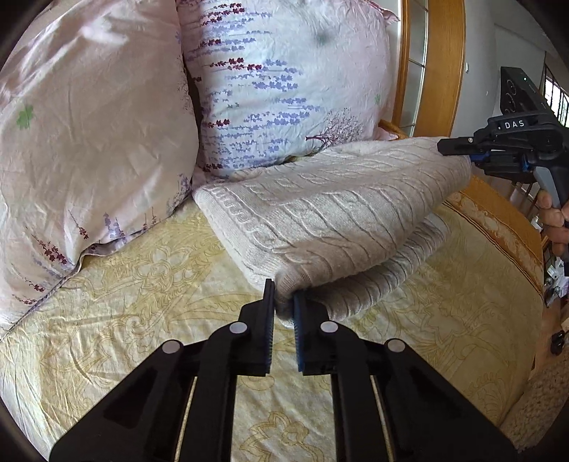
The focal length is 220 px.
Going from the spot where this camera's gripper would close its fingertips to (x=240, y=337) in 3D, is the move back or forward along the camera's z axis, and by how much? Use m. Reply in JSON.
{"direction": "back", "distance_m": 0.058}

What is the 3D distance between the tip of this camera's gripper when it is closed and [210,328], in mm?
76

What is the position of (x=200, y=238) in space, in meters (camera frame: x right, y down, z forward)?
(-0.092, 0.006, 0.232)

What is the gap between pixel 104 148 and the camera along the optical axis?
0.485 feet

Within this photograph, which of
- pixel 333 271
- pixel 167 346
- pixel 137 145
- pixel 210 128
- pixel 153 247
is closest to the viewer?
pixel 167 346

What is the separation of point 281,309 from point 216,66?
0.289 m

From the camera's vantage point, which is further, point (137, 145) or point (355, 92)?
point (355, 92)

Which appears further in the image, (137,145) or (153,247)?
(153,247)

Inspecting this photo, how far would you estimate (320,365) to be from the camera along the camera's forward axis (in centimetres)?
6.6

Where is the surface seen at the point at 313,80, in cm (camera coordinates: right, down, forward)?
(4.4, -21.7, 25.5)

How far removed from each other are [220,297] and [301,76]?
29.2cm

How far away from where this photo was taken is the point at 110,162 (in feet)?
0.524

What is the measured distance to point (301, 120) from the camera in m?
0.290

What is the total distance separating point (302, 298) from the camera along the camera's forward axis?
0.106 meters

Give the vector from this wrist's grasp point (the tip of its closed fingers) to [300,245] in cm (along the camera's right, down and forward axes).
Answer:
(1.1, -2.7, 1.0)

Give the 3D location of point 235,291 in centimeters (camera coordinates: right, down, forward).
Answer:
(-4.2, 5.1, 18.4)

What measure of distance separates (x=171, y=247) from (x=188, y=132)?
5.47 inches

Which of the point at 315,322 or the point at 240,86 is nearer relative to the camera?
the point at 315,322

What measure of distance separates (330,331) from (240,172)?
26.7 centimetres

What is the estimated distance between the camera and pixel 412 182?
6.04 inches

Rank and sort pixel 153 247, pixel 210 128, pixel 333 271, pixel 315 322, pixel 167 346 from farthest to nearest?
pixel 210 128 → pixel 153 247 → pixel 333 271 → pixel 315 322 → pixel 167 346

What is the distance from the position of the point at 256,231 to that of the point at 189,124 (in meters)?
0.177

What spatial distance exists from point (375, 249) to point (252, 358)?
0.108 meters

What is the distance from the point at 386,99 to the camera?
34.7 cm

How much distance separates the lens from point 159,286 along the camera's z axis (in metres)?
0.185

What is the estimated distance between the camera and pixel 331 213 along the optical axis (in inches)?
5.98

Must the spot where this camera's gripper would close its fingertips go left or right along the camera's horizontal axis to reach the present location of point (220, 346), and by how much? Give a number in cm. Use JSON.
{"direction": "left", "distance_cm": 2.2}
